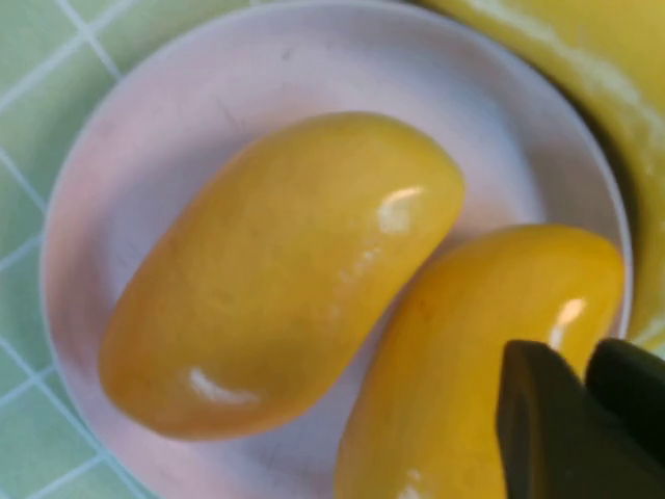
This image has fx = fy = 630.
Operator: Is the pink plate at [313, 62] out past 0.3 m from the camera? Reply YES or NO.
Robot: NO
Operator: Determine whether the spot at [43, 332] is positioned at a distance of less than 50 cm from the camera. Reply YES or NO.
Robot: YES
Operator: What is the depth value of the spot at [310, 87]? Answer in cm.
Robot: 18.8 cm, roughly.
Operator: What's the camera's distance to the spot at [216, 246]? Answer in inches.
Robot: Its depth is about 6.5 in.
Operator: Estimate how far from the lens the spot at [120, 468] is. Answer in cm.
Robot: 24.7 cm or so.
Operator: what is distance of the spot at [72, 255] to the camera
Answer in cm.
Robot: The depth is 20.1 cm.
